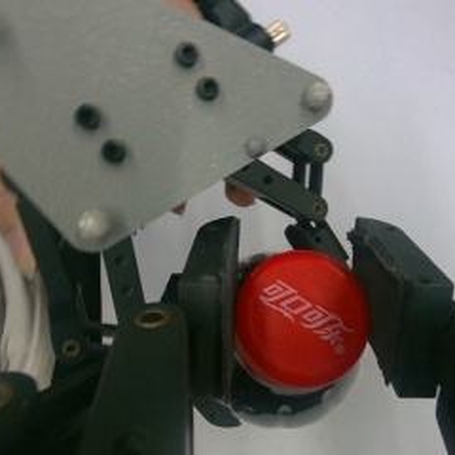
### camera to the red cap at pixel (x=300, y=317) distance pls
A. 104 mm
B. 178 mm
A

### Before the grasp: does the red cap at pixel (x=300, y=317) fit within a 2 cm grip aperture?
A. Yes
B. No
B

